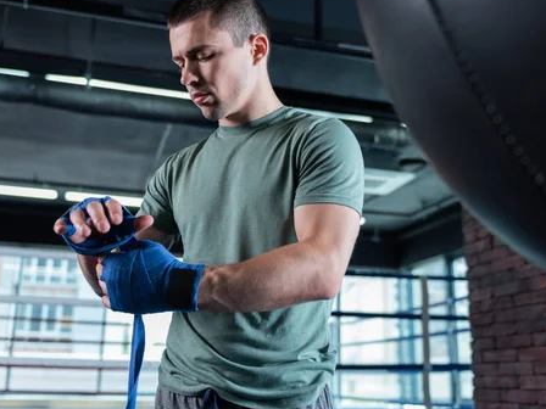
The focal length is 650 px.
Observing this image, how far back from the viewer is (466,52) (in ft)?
1.41

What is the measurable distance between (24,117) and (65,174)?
151 centimetres

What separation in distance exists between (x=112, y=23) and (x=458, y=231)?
4.68 meters

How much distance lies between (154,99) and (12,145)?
8.52 feet

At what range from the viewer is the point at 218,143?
106 centimetres

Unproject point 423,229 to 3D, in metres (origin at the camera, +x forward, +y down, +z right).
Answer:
(8.19, 0.32, 1.91)

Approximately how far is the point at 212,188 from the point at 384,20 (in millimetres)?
549

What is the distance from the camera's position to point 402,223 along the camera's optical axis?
8.52 m

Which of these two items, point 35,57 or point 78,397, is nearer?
point 35,57

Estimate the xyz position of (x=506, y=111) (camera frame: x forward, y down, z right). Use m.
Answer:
(0.41, -0.06, 0.15)

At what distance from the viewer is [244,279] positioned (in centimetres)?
74

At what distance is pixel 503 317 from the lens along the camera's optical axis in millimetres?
3300

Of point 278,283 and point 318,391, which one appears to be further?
point 318,391

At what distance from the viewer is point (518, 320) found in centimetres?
317

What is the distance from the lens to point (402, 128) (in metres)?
4.86

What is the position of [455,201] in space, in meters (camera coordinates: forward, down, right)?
(7.43, -0.03, 2.10)

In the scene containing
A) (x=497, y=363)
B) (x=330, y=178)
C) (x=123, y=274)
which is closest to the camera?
(x=123, y=274)

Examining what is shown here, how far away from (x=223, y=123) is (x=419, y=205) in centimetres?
698

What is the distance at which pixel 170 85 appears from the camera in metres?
3.98

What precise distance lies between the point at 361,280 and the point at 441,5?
29.1 feet

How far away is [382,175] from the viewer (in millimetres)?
6214

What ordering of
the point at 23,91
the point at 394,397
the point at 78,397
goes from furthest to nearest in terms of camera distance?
the point at 78,397, the point at 394,397, the point at 23,91

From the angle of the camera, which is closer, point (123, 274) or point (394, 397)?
point (123, 274)
